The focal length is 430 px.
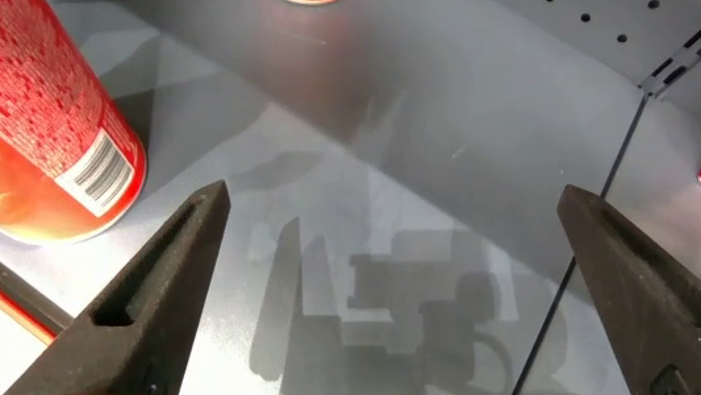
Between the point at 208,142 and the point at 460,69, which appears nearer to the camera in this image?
the point at 208,142

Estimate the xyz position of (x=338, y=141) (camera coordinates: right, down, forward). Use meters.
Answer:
(-0.006, -0.028, 0.220)

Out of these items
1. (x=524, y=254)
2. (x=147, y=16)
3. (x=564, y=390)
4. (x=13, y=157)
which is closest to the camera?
(x=13, y=157)

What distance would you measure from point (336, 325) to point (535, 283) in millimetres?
98

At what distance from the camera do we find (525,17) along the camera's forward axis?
270 millimetres

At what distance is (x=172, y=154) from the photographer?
0.206 meters

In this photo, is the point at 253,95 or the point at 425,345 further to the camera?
the point at 253,95

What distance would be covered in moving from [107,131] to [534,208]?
196 mm

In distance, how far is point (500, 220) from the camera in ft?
0.695

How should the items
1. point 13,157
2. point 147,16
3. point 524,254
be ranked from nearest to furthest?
point 13,157 → point 524,254 → point 147,16

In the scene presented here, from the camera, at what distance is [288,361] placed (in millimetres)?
174

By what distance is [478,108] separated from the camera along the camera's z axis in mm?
240

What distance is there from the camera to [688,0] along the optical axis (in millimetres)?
215

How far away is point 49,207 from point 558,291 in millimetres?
217

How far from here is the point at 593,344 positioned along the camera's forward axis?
189 mm

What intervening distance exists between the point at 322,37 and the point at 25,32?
15.9 cm

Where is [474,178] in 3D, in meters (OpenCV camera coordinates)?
(0.065, -0.010, 0.220)

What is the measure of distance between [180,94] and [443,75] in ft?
0.472

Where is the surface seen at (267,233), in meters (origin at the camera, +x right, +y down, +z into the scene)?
(-0.037, 0.017, 0.195)

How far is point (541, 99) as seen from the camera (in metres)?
0.249

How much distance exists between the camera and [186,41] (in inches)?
9.26

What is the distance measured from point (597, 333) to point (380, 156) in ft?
0.440

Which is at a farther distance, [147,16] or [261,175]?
[147,16]
